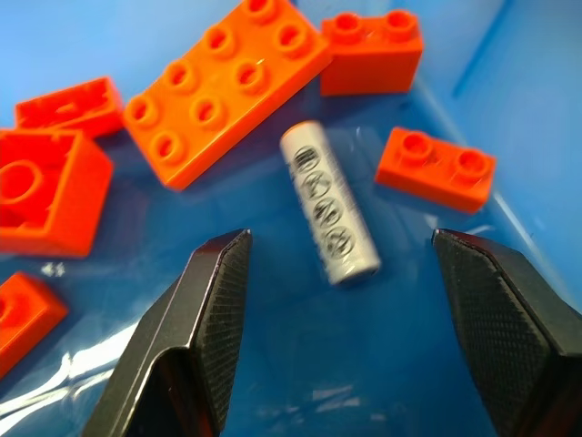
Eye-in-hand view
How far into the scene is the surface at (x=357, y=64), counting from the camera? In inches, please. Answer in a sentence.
The distance between the lens and the surface at (x=357, y=64) is 4.5 inches.

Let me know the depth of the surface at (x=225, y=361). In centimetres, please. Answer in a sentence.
From the lens, the surface at (x=225, y=361) is about 7.0 centimetres away.

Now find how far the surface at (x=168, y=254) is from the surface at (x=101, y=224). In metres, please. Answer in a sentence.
A straight line from the surface at (x=101, y=224) to the surface at (x=168, y=254) would be 0.026 metres long.

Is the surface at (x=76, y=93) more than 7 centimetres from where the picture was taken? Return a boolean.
True

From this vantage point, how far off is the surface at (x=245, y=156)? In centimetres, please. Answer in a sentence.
The distance between the lens and the surface at (x=245, y=156) is 12.1 centimetres.

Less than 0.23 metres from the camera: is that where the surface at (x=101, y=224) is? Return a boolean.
True

